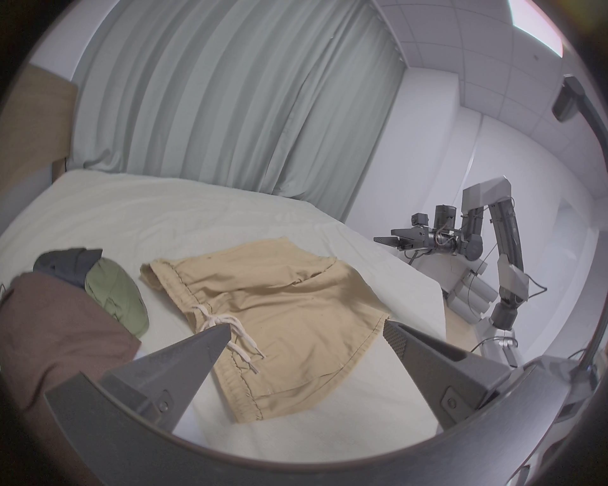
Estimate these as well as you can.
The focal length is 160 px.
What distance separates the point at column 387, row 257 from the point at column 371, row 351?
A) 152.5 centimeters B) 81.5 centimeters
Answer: B
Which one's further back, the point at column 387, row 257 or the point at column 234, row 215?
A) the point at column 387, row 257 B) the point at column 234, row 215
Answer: A
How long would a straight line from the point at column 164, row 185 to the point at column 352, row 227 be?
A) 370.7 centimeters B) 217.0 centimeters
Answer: B
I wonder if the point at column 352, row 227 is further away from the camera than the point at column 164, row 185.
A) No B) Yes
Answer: B
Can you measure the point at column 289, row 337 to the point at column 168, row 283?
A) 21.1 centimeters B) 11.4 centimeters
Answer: A
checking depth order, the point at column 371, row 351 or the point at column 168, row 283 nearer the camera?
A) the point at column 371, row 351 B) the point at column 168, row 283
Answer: B
